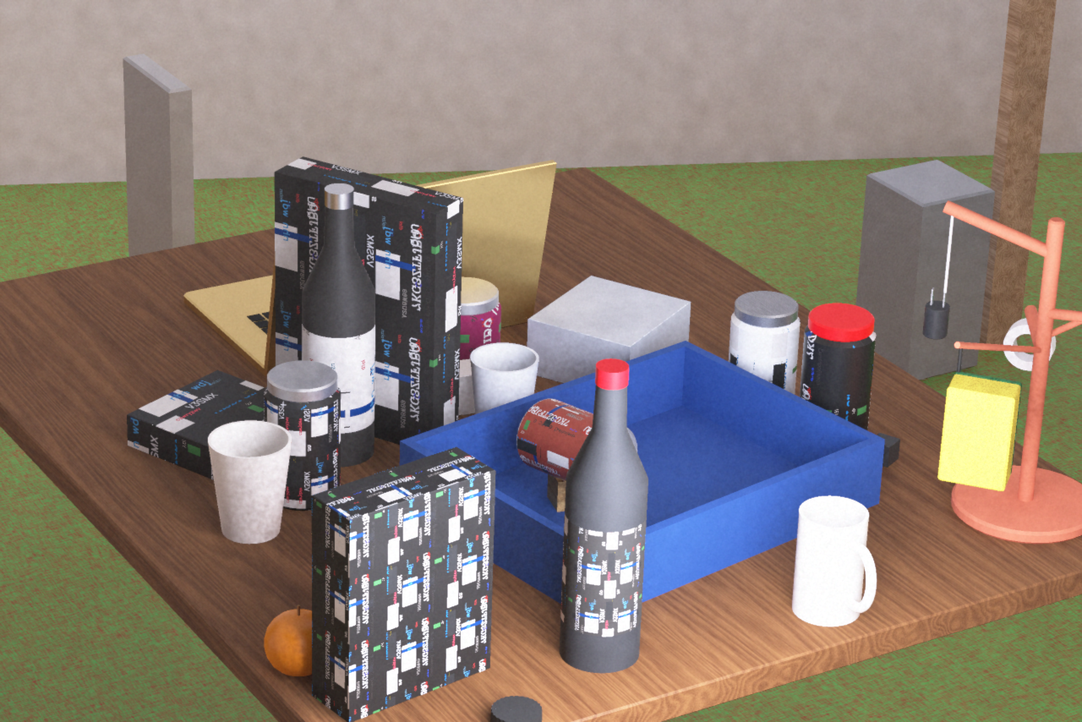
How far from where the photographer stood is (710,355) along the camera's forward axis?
3297 millimetres

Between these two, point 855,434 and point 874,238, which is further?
point 874,238

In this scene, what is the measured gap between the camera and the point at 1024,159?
16.542ft

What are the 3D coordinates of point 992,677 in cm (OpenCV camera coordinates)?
(62.6, 43.9, 420.2)

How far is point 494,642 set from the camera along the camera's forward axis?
113.41 inches

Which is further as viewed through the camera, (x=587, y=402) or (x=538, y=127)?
(x=538, y=127)

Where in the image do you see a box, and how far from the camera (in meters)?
(401, 582), 2.723 meters

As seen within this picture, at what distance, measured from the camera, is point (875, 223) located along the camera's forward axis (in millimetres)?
5023

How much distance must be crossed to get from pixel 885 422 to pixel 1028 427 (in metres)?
0.253

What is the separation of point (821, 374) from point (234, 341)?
686mm

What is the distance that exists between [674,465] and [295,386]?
1.416 feet

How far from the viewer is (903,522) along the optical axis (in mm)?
3123

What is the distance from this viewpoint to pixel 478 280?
337.4 cm

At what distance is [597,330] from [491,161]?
8.190 ft

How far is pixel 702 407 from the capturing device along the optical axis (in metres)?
3.319

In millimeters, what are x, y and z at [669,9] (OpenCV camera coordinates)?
(243, -667, 5753)

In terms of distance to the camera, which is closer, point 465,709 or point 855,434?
point 465,709

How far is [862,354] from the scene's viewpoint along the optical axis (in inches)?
126.10
